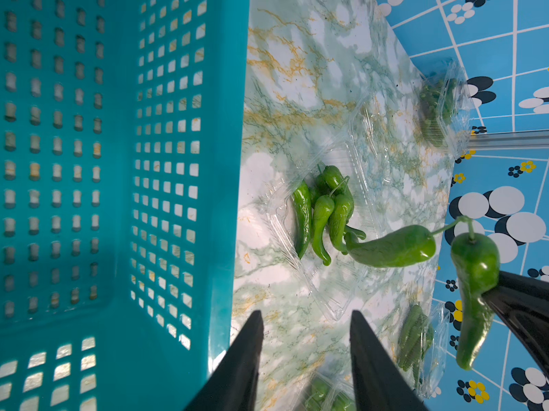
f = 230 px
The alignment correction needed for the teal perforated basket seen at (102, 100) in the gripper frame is 14 cm left and 7 cm up.
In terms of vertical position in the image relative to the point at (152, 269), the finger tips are further down.
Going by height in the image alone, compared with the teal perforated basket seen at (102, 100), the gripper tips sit lower.
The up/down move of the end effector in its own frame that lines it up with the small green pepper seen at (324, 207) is 5 cm down.
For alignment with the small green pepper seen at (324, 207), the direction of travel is right.
